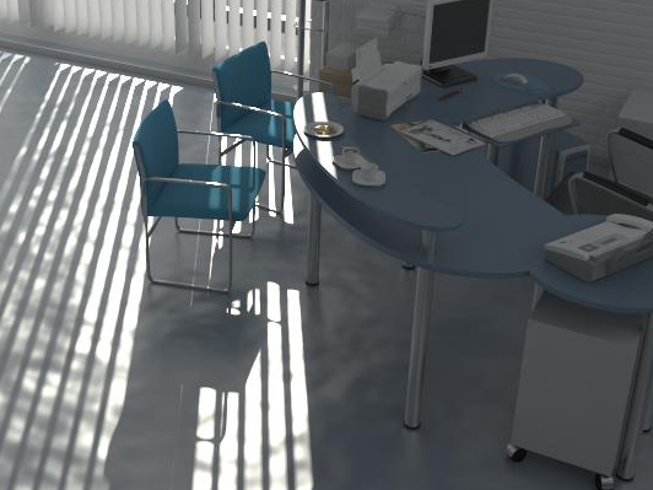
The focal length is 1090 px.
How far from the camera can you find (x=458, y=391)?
4.39m

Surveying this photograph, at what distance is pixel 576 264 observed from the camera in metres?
3.69

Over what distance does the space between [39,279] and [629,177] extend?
3.04 metres

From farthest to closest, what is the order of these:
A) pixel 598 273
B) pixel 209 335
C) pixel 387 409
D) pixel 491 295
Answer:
pixel 491 295 > pixel 209 335 > pixel 387 409 > pixel 598 273

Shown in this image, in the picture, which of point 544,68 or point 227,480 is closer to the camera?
point 227,480

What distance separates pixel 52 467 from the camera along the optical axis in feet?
12.8

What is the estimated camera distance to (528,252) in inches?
151

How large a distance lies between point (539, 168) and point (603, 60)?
3.25 feet

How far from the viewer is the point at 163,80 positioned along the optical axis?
7.17 meters

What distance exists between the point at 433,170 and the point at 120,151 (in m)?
2.43

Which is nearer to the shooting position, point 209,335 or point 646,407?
point 646,407

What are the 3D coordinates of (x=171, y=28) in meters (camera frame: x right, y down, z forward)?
(-1.04, -1.45, 7.21)

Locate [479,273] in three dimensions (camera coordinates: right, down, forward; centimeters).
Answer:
(51, 9, 372)

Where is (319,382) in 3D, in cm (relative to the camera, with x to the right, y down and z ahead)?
(-3, 55, 440)

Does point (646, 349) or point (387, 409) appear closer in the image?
point (646, 349)

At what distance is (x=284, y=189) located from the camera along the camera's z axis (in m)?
5.54

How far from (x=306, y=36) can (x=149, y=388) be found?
10.5ft

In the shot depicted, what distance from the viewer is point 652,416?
421 centimetres

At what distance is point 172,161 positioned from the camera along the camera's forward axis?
5101 millimetres

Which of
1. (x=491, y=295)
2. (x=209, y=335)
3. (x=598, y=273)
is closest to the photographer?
(x=598, y=273)

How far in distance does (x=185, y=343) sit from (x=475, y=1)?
2.07 m

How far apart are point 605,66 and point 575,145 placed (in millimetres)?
808

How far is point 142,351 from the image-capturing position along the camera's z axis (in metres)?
4.52
